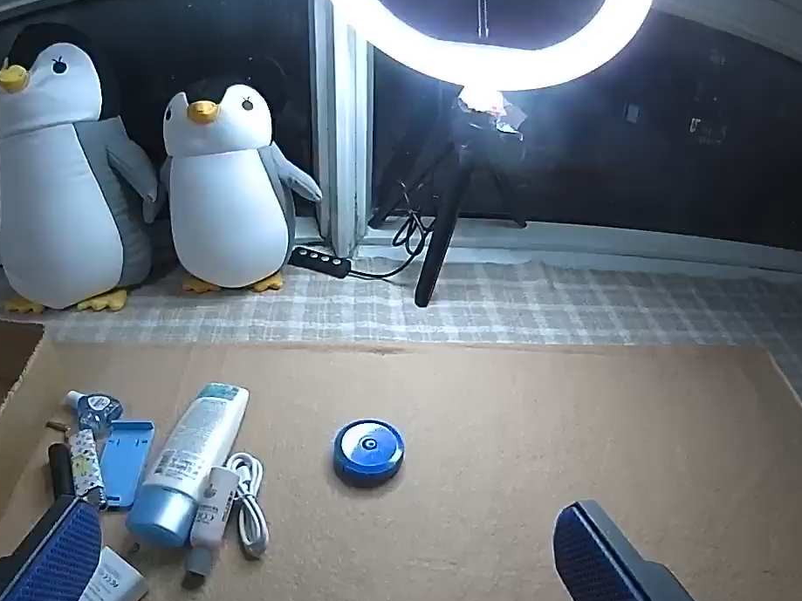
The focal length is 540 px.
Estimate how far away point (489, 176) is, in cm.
59.1
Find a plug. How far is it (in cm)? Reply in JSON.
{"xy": [109, 598], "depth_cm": 27.7}
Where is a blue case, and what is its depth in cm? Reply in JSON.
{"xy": [369, 452], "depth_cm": 37.3}
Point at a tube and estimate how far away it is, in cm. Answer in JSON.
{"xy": [192, 459], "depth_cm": 35.3}
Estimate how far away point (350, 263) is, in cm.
57.4
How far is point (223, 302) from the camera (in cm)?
54.2
